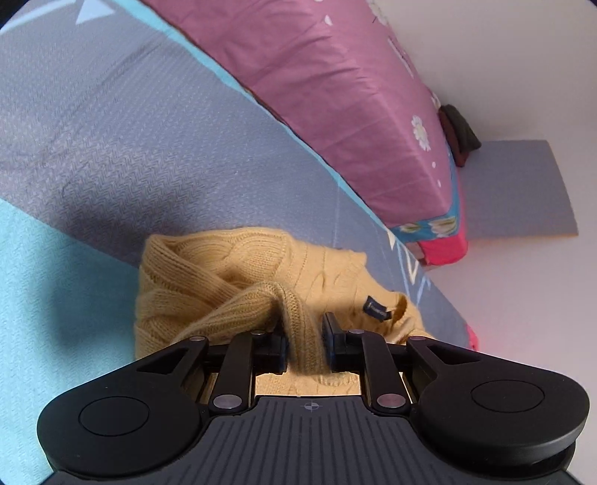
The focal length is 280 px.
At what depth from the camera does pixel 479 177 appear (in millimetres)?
1156

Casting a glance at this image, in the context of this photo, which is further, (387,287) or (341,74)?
(341,74)

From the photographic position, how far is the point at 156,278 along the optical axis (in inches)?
5.15

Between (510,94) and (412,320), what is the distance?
4.507 ft

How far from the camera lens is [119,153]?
13.2 cm

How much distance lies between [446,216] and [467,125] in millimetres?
642

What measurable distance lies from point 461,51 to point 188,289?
143.7 centimetres

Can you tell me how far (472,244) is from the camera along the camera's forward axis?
1153mm

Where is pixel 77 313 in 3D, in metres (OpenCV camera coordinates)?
(-0.128, 0.033, 0.110)

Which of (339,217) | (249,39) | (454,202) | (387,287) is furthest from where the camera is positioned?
(454,202)

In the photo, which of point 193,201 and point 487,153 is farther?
point 487,153

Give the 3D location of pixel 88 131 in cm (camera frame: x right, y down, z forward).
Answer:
(-13.2, -7.3, 11.4)

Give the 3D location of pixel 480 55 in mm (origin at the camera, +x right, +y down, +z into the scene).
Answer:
(794, -922, 858)

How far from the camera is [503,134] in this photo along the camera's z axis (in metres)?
1.162

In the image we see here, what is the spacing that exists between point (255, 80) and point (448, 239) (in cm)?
92.5

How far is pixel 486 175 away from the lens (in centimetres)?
113.9

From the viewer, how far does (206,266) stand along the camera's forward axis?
0.526ft

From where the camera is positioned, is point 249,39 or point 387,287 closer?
point 387,287

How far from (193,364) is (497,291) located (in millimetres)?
1255

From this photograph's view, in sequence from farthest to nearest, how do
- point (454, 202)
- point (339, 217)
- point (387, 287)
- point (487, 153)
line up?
point (487, 153) > point (454, 202) > point (387, 287) > point (339, 217)

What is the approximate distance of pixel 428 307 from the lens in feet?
1.638

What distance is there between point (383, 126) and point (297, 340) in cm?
66.7

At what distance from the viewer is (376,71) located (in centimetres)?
58.0
